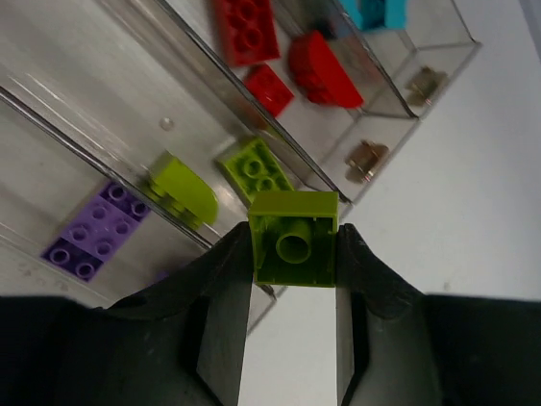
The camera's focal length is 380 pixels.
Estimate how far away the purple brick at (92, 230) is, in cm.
22.2
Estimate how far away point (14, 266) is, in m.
0.224
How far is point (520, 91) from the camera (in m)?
0.418
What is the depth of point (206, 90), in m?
0.255
